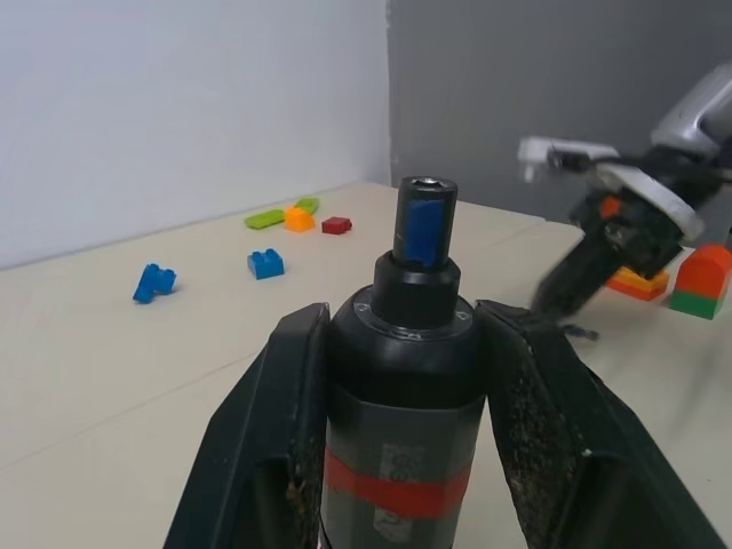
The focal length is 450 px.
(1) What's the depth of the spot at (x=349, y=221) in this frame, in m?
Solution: 0.658 m
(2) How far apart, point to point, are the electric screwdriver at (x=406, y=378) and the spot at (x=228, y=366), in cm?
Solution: 30.3 cm
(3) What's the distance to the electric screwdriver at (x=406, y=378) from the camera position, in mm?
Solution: 80 mm
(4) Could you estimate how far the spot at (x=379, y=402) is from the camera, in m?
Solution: 0.082 m
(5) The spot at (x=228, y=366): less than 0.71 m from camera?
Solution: yes
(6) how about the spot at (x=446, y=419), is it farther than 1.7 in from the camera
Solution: yes
